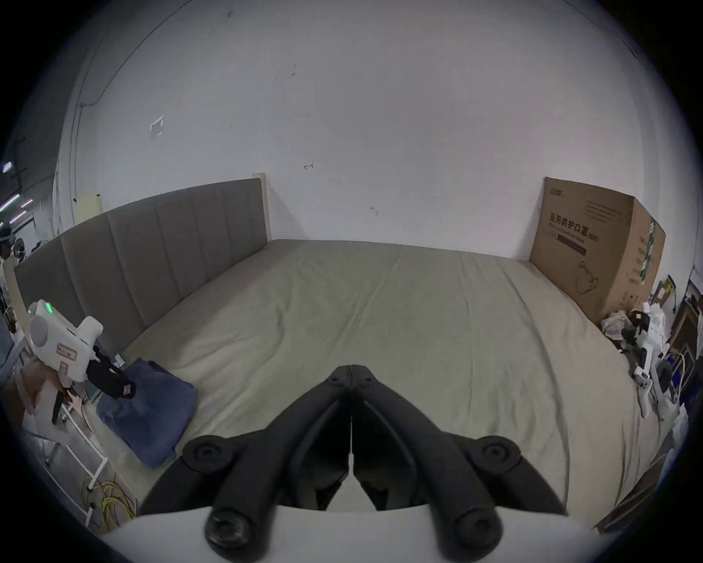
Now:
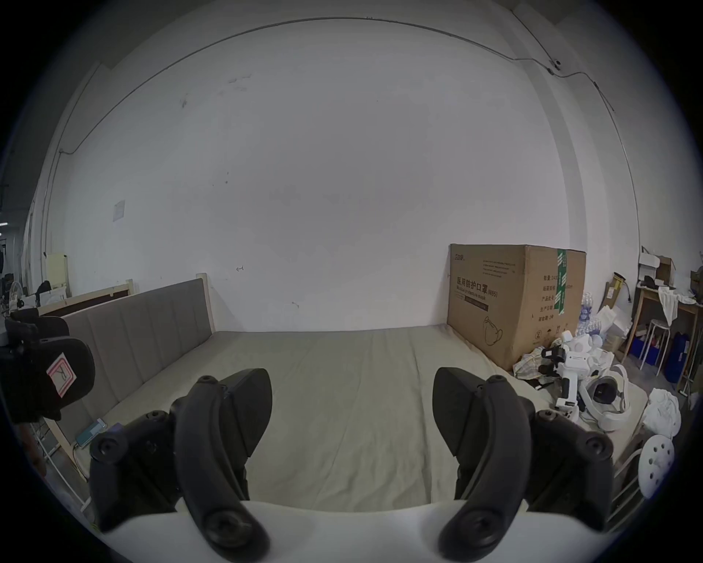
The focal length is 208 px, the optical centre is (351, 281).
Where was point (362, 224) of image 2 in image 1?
[460, 130]
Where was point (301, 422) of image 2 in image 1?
[414, 348]
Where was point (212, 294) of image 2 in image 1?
[271, 198]
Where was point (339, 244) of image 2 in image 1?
[433, 147]
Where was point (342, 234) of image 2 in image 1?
[437, 136]
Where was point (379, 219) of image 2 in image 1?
[479, 128]
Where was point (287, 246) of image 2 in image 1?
[370, 142]
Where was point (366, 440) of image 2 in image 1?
[498, 377]
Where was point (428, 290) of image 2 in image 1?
[519, 220]
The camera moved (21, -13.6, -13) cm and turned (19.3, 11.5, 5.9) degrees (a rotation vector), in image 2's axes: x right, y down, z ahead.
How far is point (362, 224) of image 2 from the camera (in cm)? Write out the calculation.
Same point in image 1: (460, 130)
Lens distortion: too large to triangulate
Depth by eye: about 110.4 cm
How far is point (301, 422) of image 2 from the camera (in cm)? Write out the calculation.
Same point in image 1: (414, 348)
Lens distortion: too large to triangulate
Depth by eye: about 48.3 cm
